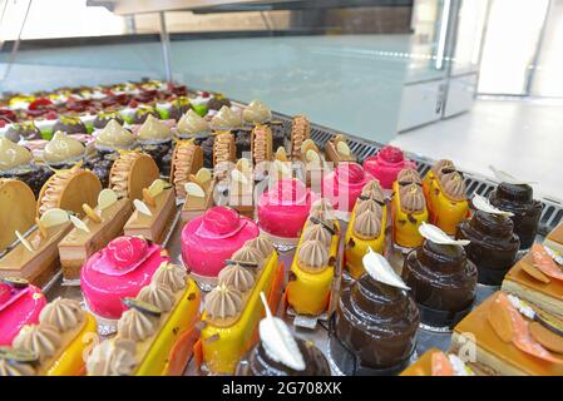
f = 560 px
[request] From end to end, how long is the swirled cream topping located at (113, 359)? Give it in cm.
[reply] roughly 2.9 cm
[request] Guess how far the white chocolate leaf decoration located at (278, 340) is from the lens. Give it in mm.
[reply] roughly 323 mm
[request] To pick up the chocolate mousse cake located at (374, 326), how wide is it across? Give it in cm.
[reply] roughly 7.5 cm
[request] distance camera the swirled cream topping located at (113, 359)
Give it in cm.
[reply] roughly 32.7 cm
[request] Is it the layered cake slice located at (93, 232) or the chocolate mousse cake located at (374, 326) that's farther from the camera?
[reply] the layered cake slice
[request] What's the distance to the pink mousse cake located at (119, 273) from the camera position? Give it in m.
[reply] roughly 0.418 m
